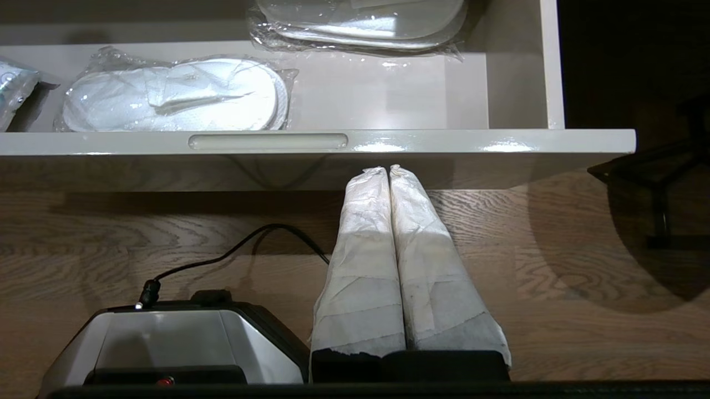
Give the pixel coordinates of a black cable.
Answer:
(216, 259)

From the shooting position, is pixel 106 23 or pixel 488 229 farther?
pixel 488 229

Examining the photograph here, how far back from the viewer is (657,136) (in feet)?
2.813

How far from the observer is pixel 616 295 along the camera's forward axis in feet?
2.672

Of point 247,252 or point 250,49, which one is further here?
point 247,252

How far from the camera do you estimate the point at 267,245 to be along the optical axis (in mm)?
846

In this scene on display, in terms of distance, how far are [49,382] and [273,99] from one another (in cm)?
60.7

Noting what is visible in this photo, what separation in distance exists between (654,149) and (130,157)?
1023 millimetres

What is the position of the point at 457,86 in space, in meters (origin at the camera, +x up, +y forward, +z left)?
(0.155, 0.477, -0.134)

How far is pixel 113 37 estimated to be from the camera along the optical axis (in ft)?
1.641

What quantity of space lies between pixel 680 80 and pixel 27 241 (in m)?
1.655

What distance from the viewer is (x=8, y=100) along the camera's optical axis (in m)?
0.447

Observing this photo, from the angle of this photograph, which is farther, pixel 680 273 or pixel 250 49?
pixel 680 273

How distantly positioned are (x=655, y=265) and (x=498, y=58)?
730mm

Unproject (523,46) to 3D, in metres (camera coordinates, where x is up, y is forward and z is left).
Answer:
(0.160, 0.363, -0.171)

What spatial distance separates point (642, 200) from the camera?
841mm

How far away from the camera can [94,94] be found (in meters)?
0.444

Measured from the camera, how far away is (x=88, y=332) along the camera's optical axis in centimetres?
58.4
